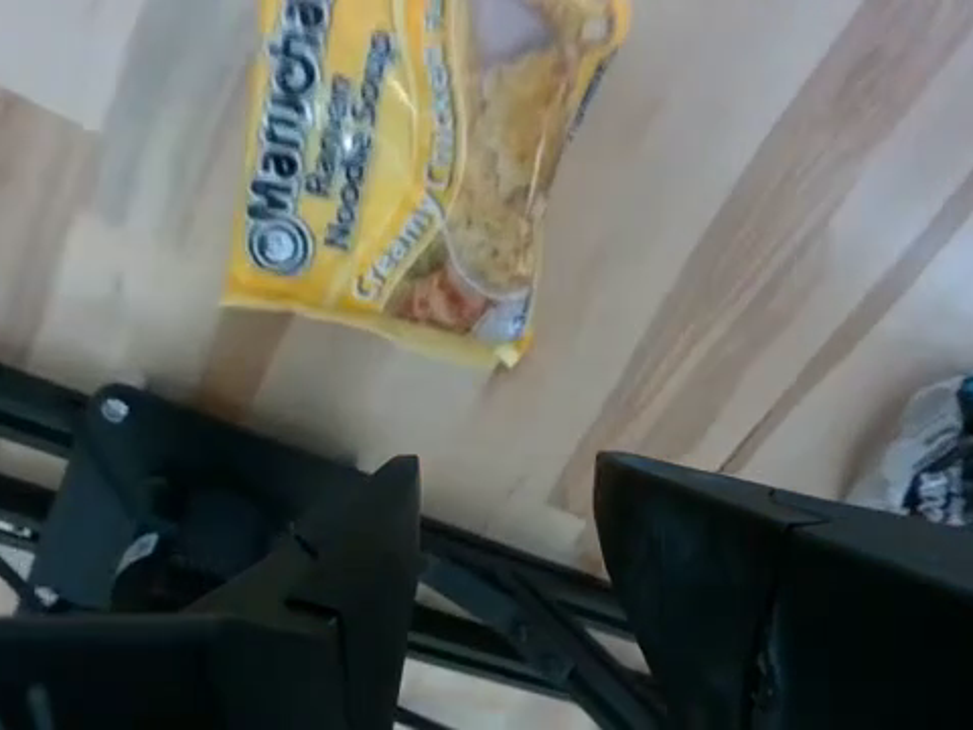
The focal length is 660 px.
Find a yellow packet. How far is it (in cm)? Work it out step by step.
Location: (420, 94)
Endpoints: (251, 145), (550, 182)
Apparent size = √((550 - 251)² + (182 - 145)²) = 301 px
Physical size ≈ 9.4 cm
Depth = focal length × physical size / apparent size = 660 × 9.4 / 301 = 20.6 cm
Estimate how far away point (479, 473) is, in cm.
31.2
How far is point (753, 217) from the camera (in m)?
0.271
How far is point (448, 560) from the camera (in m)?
0.289
